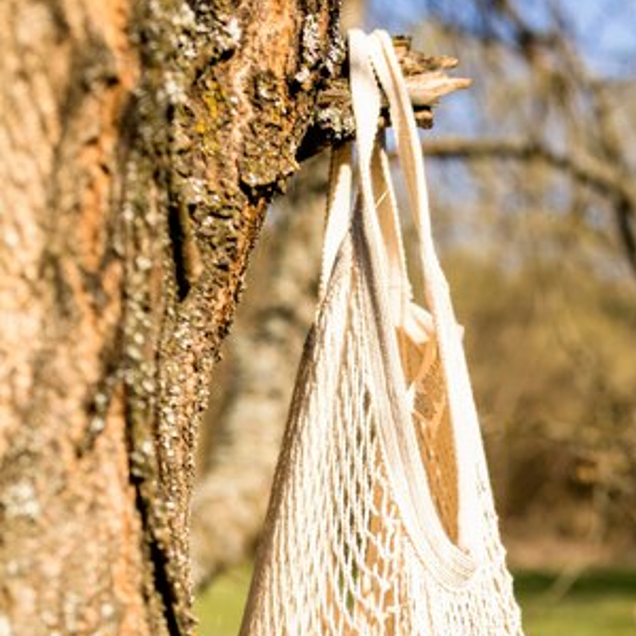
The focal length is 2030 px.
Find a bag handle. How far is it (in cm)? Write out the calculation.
Location: (397, 302)
Endpoints: (372, 34), (452, 586)
Apparent span = sqrt((452 - 372)^2 + (586 - 34)^2) = 558 px
True span: about 28.5 cm
Distance from the camera = focal length * true span / apparent span = 2030 * 28.5 / 558 = 103.7 cm
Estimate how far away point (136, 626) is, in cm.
89.4
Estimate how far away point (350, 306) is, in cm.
105.8
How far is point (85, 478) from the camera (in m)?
0.866
